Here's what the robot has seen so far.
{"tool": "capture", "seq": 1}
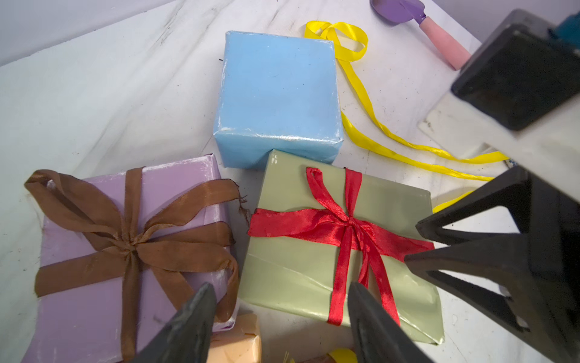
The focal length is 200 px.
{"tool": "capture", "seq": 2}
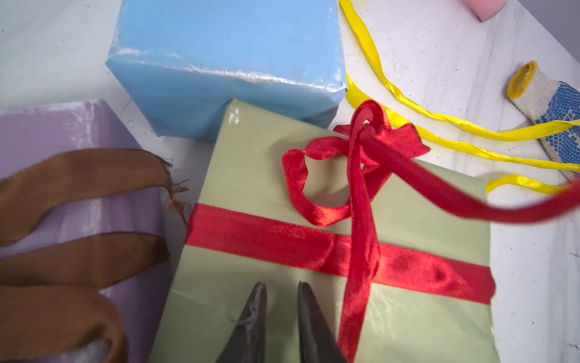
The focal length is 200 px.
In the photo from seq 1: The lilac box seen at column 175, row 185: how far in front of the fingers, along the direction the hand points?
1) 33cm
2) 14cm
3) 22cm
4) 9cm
4
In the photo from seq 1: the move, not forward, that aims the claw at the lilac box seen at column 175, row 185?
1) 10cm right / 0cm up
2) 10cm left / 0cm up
2
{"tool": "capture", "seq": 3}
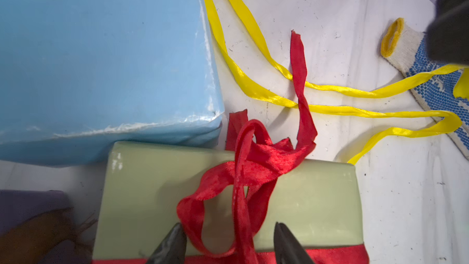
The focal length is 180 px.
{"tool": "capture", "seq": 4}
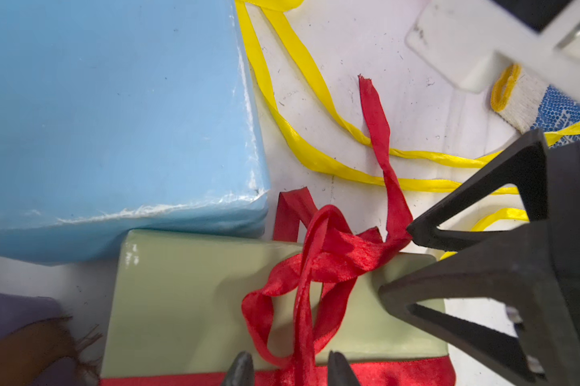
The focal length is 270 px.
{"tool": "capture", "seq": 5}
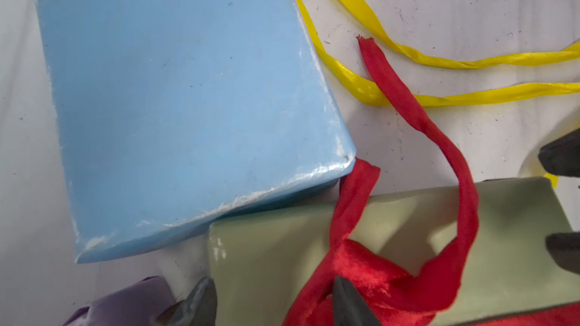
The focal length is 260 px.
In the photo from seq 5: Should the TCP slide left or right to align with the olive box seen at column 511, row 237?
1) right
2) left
1
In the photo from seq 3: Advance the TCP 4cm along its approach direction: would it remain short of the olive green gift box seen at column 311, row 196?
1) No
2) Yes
1
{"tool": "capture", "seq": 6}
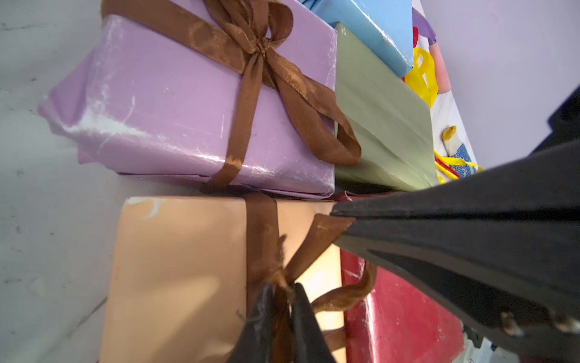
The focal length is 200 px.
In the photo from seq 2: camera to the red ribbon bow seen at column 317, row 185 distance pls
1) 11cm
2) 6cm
1
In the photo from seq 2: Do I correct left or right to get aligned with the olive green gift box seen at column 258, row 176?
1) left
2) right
1
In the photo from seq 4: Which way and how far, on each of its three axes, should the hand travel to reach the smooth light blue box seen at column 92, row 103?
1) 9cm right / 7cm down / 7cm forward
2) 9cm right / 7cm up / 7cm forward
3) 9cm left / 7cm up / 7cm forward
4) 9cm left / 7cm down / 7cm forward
3
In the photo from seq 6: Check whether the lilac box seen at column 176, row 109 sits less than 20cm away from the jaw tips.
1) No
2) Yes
2
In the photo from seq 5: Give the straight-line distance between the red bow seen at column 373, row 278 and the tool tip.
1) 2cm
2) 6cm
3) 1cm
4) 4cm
4
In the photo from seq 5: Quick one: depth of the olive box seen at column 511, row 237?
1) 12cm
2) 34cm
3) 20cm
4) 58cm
1
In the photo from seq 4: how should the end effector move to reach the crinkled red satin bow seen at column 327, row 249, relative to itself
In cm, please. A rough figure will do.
2cm right / 1cm up / 5cm forward.
